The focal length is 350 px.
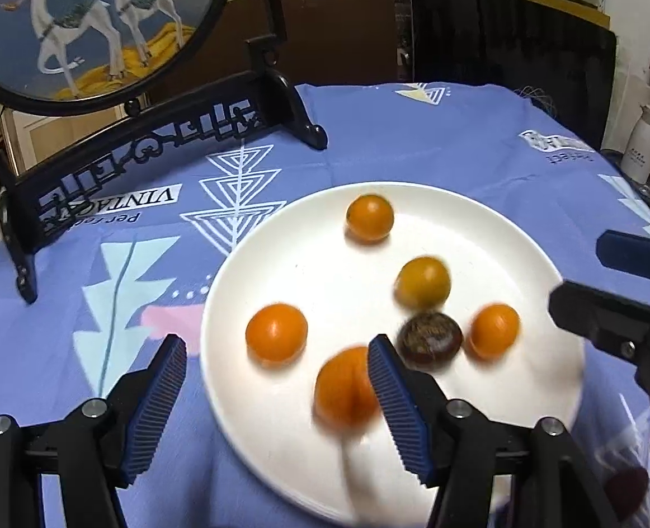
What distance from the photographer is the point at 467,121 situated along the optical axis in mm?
437

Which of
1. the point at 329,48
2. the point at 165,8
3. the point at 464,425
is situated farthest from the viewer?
the point at 329,48

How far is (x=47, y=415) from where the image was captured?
177mm

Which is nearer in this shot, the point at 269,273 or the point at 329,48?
the point at 269,273

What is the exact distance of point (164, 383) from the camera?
0.298ft

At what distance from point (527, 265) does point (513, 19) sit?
6.496ft

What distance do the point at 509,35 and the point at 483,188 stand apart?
1.931 metres

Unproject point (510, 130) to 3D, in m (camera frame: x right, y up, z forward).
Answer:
(0.271, 0.184, 0.413)

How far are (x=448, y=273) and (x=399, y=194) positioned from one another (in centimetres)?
9.5

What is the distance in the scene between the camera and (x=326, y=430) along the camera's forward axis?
0.591 feet

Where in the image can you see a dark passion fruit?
(429,338)

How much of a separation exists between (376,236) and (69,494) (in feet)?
0.820

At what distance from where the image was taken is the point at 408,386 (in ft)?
0.296

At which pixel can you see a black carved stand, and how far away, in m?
[146,150], 0.331 m

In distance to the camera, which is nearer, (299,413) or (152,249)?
(299,413)

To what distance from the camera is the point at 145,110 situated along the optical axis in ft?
0.992

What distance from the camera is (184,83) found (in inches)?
36.52

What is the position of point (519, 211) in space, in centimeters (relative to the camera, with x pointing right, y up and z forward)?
(20.1, 5.1, 30.8)

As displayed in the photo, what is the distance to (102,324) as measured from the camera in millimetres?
234

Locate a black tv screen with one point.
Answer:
[510,55]

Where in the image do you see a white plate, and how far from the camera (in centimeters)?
[493,245], 25.8 centimeters
